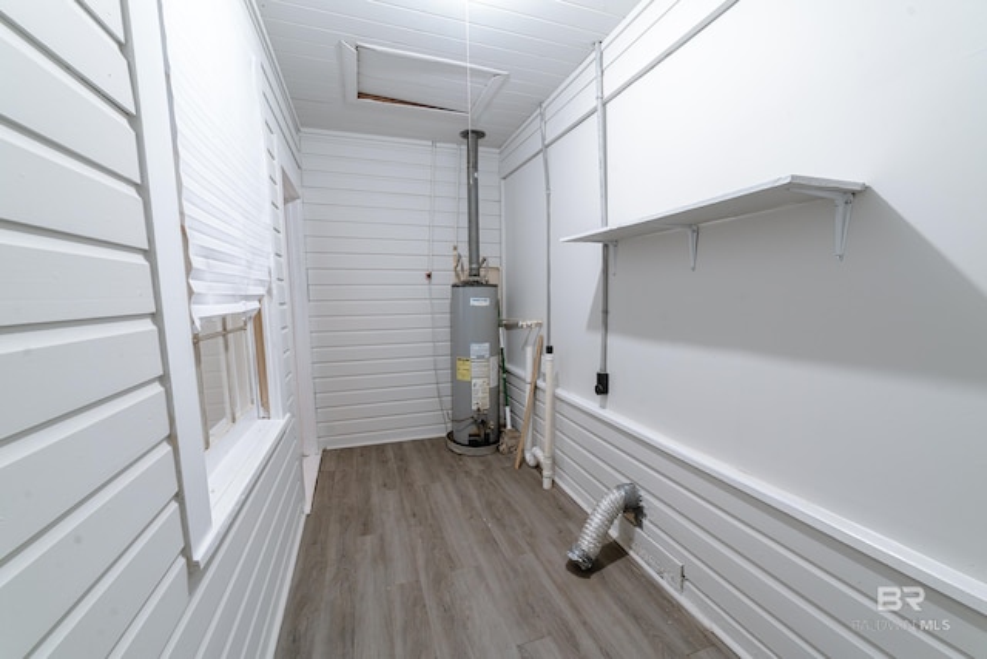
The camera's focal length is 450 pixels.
In three-dimensional space, how far apart are the vent pipe elbow at <605, 522> and the metal exhaust flue pipe at <472, 198>? In metres, please.
Answer:
About 2.33 m
Which one is deeper in the image, the vent pipe elbow or the white pvc pipe at <549, 428>?
Answer:
The white pvc pipe
Looking at this photo, would you say the white wooden shelf is nearer to the camera than the metal exhaust flue pipe at <472, 198>? Write 1 for yes and 0 for no.
Answer:
1
how far away is pixel <414, 241> from the camera in this shot
In metres, please.
Answer:
About 3.48 m
Farther one, pixel <901, 36> or pixel <697, 185>?
Answer:
Pixel <697, 185>
How far away does pixel <418, 172> sit from the point where this was shot? In metres, please.
Answer:
About 3.43 m
